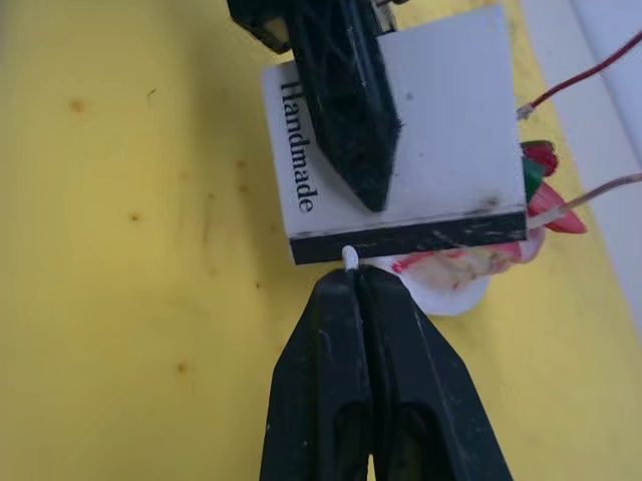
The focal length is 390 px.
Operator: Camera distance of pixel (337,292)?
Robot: Estimated at 81 mm.
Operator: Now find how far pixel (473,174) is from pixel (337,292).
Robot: They're about 74 mm apart.
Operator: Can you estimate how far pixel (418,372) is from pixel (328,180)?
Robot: My estimate is 91 mm.
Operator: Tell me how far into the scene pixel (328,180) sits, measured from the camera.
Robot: About 143 mm from the camera.
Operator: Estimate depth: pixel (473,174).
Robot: The depth is 128 mm.
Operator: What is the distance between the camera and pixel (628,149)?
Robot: About 593 mm.
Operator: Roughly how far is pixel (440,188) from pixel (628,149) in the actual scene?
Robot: Close to 643 mm.
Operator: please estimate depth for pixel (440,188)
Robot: Its depth is about 131 mm.
